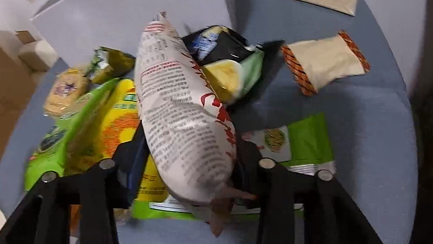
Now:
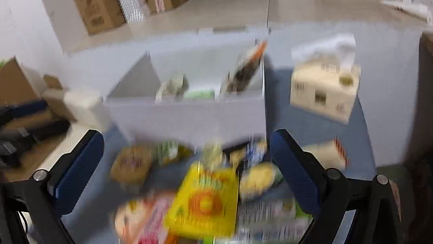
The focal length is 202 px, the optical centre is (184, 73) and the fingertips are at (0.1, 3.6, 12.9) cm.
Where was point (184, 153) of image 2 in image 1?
[124, 65]
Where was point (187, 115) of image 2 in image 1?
[118, 0]
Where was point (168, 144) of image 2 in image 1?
[98, 53]
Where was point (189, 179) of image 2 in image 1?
[110, 99]
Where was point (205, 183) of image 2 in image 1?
[131, 103]
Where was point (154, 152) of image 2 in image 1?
[88, 69]
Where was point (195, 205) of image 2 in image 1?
[112, 139]
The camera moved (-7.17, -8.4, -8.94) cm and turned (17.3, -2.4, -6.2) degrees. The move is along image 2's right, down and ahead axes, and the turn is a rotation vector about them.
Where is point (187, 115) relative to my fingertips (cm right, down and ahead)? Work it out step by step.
Match in image 1: (118, 0)
Lens distortion: too large to triangulate
Estimated depth: about 30.6 cm
Right of the camera = (x - centre x) * depth / focal length = (187 - 184) * 30.6 / 202 = 0.5 cm
Down from the camera = (y - centre y) * depth / focal length = (115 - 73) * 30.6 / 202 = 6.4 cm
Offset = (right, down, depth) - fingertips = (0.5, 6.4, 30.6) - (0.1, 3.6, 12.9) = (0.4, 2.8, 17.7) cm
Between the fingers? no
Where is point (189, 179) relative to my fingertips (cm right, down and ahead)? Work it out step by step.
Match in image 1: (110, 99)
Lens distortion: significant, but it mostly cancels in the depth
Corrected for the turn = (110, 99) rotated by (-17.3, 2.4, 6.2) degrees = (108, 156)
Disparity in x = 108 - 189 = -81 px
Pixels from centre = 108 - 184 = -76 px
Depth = (focal length * move right - pixels from centre * move ahead) / disparity = (202 * (-7.17) - (-76) * (-8.94)) / (-81) = (-1448.34 - 679.44) / (-81) = -2127.78 / (-81) = 26.3 cm
Right of the camera: about 0.7 cm
Down from the camera: about 15.2 cm
Offset = (right, down, depth) - fingertips = (0.7, 15.2, 26.3) - (0.1, 3.6, 12.9) = (0.6, 11.6, 13.4) cm
Between the fingers? no
